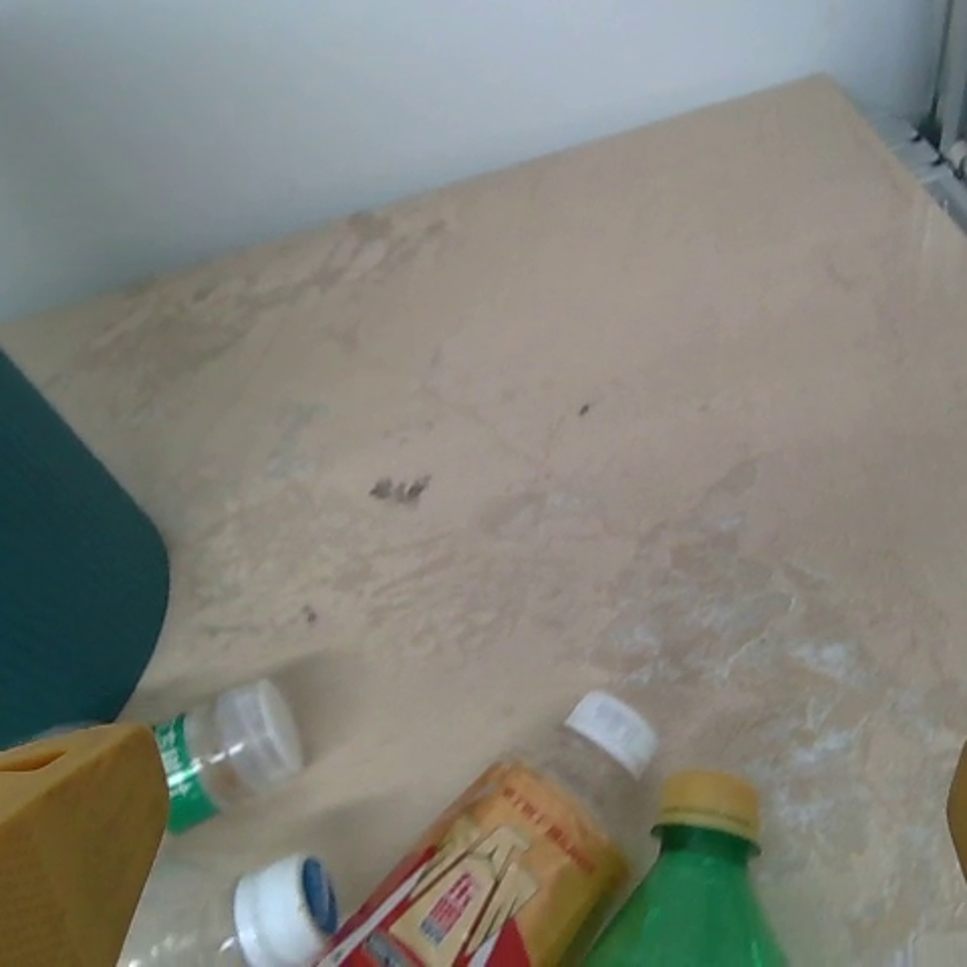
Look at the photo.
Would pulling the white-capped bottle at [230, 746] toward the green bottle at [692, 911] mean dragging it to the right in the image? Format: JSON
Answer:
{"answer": "yes"}
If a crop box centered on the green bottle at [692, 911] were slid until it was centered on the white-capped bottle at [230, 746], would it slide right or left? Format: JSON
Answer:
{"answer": "left"}
